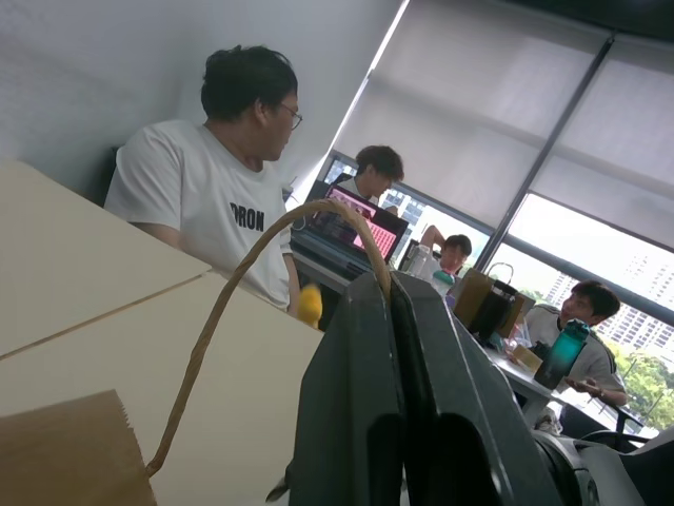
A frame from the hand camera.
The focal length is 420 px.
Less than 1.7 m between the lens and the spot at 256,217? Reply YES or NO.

YES

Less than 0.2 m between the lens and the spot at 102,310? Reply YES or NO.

NO

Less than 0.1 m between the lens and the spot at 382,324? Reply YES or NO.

YES

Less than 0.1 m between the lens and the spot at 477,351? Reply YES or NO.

YES

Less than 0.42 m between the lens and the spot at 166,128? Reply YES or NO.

NO

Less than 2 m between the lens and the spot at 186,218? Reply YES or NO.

YES

